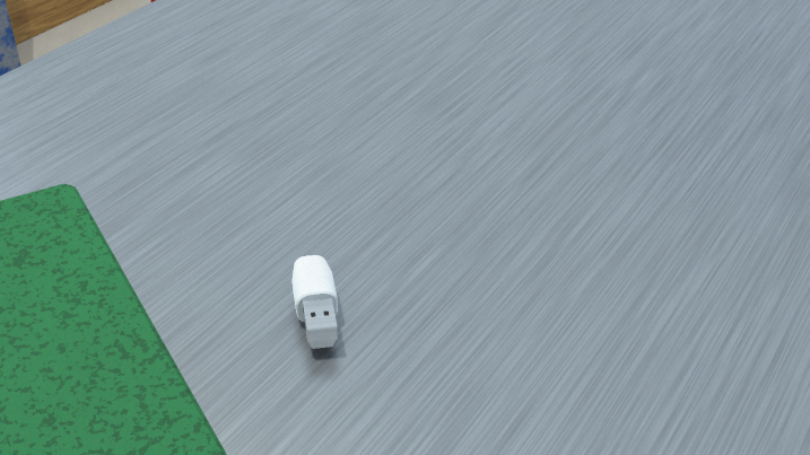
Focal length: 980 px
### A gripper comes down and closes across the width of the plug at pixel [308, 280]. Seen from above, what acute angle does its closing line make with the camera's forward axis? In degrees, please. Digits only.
79

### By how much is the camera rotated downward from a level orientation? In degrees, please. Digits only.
37

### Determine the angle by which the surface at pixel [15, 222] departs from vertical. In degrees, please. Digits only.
90

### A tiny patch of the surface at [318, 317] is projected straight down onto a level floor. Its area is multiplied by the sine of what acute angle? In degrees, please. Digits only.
90

